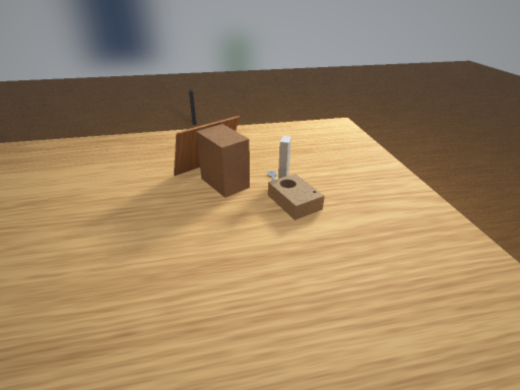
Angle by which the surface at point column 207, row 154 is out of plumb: 0 deg
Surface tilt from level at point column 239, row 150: 90 deg
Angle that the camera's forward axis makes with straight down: 56 deg
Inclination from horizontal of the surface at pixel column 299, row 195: 0 deg
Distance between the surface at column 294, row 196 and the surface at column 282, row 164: 3.3 inches
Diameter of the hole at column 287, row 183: 1.2 inches
